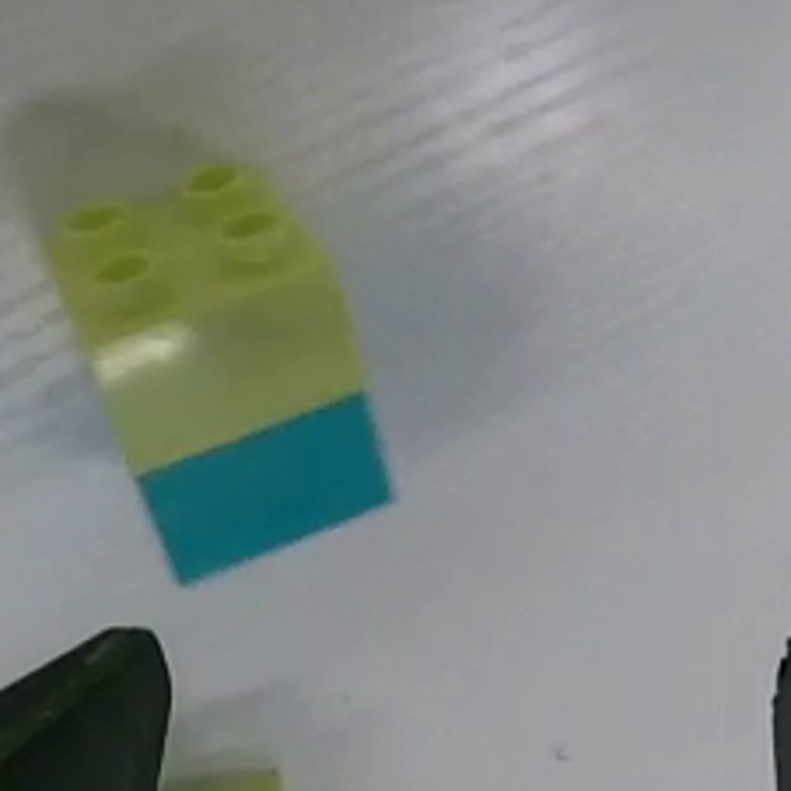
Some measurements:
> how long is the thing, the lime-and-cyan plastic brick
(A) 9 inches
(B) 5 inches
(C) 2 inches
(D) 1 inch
C
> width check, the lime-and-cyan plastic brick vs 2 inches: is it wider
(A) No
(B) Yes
A
